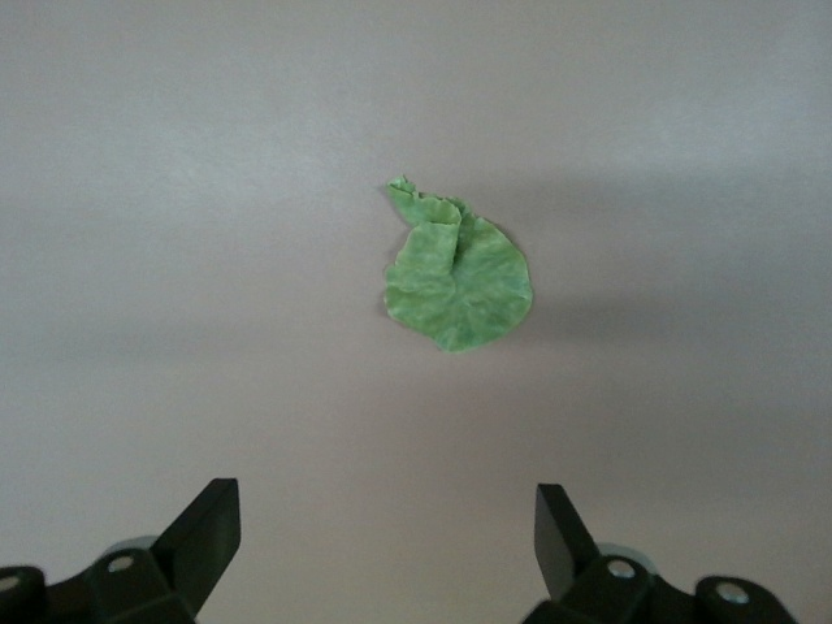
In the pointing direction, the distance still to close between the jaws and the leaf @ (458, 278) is 23.9 centimetres.
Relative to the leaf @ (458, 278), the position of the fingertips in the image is lower.
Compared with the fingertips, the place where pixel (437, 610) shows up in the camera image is lower.
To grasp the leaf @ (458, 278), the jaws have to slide right.
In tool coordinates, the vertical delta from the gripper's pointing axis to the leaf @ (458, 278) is 7.2 centimetres up.
